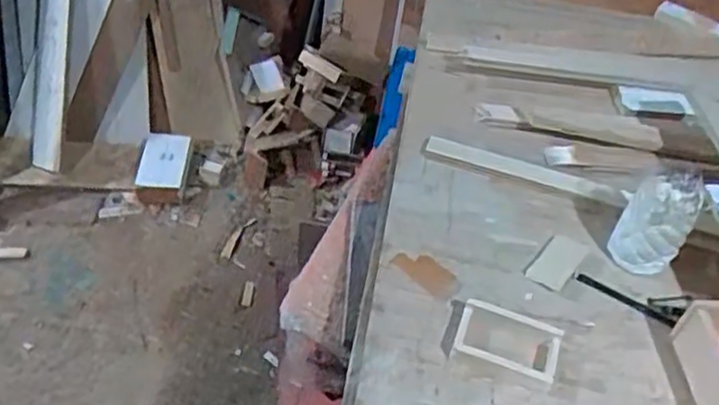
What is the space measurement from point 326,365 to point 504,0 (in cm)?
60.9

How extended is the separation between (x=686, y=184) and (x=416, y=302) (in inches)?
11.45

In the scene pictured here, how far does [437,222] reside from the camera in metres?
0.748

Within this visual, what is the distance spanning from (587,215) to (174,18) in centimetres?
144.9

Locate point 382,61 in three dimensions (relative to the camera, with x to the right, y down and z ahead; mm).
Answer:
(60, -366, 1810)

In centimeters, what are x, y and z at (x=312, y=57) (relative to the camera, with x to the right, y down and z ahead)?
(-12.0, -36.9, 176.8)

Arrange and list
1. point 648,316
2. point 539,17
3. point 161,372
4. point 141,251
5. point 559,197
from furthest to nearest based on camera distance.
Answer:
1. point 141,251
2. point 161,372
3. point 539,17
4. point 559,197
5. point 648,316

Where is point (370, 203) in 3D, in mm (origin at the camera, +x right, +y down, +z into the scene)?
(14, 2, 862)

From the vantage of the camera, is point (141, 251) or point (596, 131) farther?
point (141, 251)

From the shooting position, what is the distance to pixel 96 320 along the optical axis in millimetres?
1495

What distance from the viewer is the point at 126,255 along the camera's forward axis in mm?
1639

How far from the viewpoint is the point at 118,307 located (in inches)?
60.20

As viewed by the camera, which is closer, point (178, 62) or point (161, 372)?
point (161, 372)

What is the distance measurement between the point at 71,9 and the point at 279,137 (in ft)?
2.010

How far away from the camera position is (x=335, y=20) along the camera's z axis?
1914mm

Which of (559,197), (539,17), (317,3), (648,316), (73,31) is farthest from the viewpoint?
(317,3)

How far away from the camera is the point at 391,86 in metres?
1.787

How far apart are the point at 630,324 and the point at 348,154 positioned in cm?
119.7

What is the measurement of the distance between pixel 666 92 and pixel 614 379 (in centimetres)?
45.2

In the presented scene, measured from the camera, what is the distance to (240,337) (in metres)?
1.500

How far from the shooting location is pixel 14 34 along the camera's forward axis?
184.7 centimetres

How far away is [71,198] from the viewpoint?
177.8 centimetres

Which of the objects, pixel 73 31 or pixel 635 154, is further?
pixel 73 31
